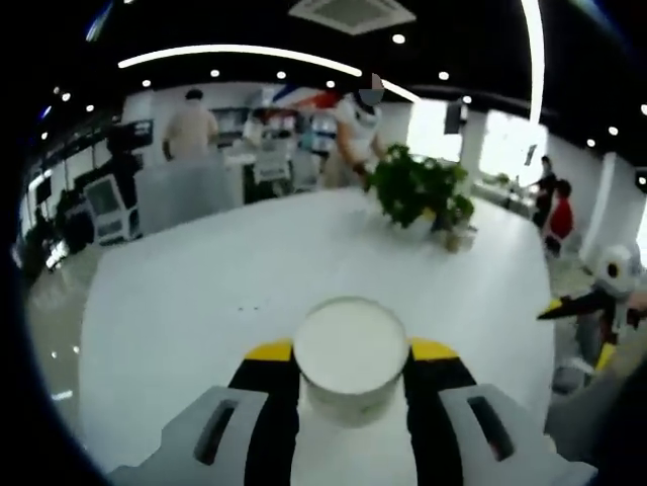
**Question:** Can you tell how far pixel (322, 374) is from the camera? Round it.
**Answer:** Estimated at 8 cm.

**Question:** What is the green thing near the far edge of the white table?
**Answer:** A leafy plant

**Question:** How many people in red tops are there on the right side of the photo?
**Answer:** There is one person in a red top.

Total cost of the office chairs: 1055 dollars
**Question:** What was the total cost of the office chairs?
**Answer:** 1055 dollars

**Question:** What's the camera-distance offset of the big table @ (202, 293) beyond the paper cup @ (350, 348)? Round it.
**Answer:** The big table @ (202, 293) sits 31 cm further back.

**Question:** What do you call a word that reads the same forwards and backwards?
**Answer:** A palindrome

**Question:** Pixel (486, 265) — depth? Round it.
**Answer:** Its depth is about 62 cm.

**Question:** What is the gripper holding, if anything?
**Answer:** A round white cup-like container

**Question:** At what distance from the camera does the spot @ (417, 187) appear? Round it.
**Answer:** 56 cm, roughly.

